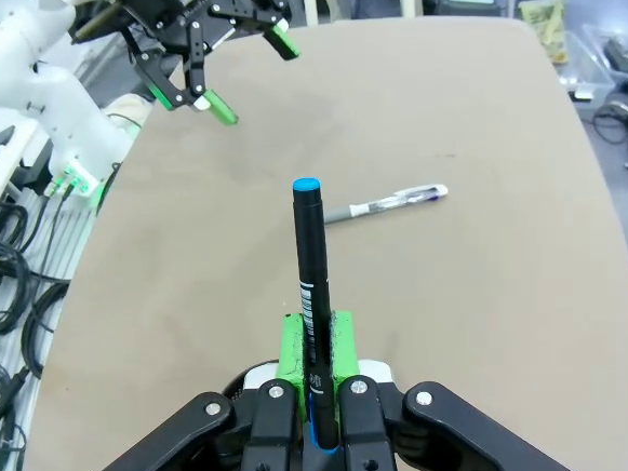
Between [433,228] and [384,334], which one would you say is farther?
[433,228]

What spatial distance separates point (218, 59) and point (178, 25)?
33.8 centimetres

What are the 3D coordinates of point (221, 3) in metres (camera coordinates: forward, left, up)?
(0.289, 0.079, 0.199)

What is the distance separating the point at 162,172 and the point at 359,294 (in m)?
0.30

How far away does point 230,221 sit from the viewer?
0.39m

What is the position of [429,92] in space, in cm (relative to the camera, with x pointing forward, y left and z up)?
(43.0, -13.6, 17.0)

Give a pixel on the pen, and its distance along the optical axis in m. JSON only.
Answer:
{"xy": [310, 276], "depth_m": 0.122}

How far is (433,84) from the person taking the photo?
43.6cm

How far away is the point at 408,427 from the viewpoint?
89mm

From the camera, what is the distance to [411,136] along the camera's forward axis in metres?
0.40

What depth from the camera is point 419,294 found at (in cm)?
30.2

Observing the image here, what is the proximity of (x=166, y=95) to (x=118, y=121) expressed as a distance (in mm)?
601

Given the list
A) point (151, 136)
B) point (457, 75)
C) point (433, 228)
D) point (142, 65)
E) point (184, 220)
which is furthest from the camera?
point (151, 136)

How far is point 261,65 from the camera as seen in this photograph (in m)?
0.55

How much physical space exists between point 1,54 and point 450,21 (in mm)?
695

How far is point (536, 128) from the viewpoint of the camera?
1.204 feet

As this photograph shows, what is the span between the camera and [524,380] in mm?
244

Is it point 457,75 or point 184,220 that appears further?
point 457,75
